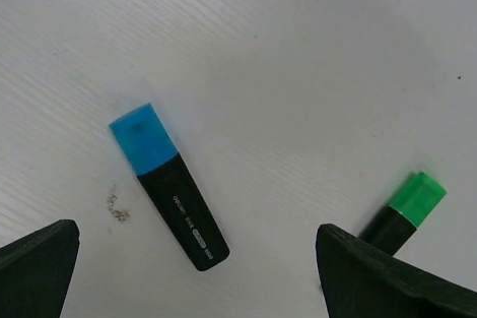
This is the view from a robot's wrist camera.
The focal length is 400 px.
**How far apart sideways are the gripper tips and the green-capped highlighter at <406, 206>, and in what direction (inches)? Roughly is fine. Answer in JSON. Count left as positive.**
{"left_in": -5}

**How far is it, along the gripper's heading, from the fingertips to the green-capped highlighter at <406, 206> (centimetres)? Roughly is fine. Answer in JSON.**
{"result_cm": 7}

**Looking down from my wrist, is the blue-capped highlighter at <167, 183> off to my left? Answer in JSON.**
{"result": true}

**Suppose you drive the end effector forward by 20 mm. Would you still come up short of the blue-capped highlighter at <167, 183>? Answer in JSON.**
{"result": true}

